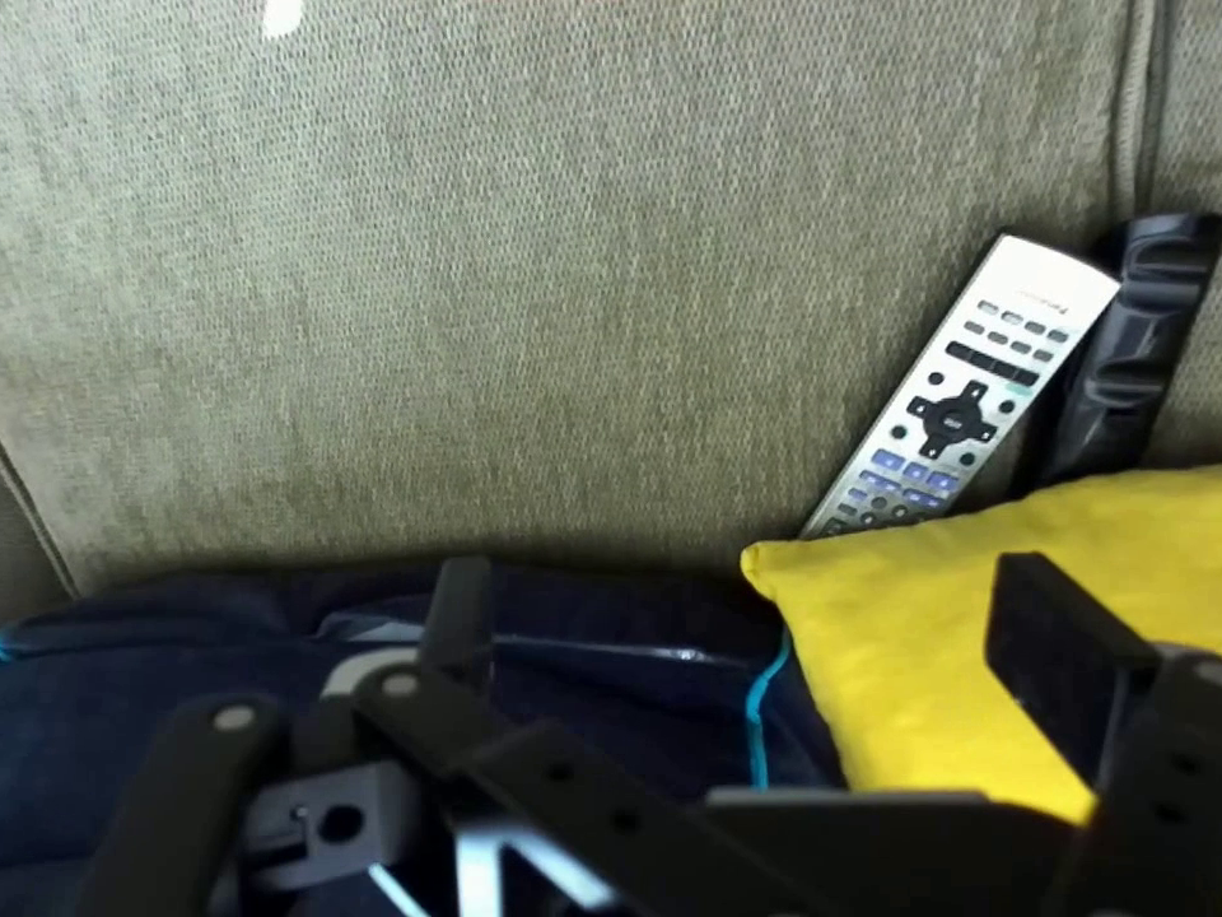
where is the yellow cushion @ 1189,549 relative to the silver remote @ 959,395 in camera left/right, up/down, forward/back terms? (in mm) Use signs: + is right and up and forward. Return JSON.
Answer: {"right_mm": 70, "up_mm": -59, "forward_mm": -33}
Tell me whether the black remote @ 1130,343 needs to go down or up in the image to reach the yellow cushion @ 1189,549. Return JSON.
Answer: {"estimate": "down"}
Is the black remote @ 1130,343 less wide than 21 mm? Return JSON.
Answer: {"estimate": false}
